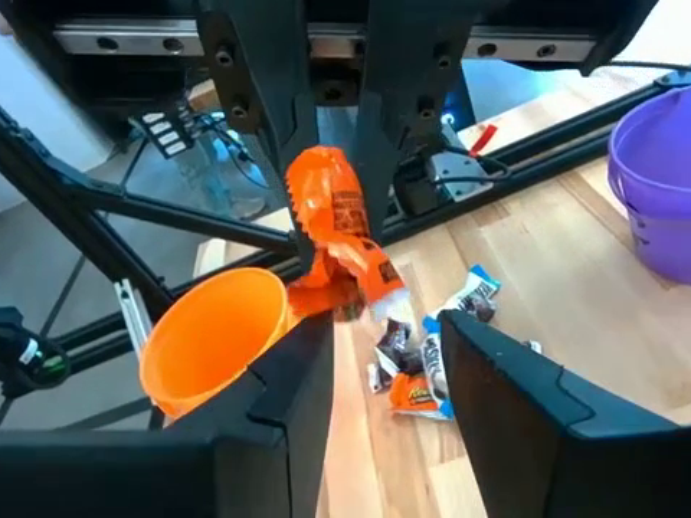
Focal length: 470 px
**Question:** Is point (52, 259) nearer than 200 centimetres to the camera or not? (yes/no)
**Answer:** no

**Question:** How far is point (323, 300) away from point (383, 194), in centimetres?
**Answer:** 3.8 centimetres

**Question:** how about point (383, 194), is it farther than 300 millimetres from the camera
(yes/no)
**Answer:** no

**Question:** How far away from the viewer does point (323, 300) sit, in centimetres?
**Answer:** 10.8 centimetres

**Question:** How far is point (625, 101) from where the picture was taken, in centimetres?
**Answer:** 57.6 centimetres

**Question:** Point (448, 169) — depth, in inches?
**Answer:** 23.1 inches

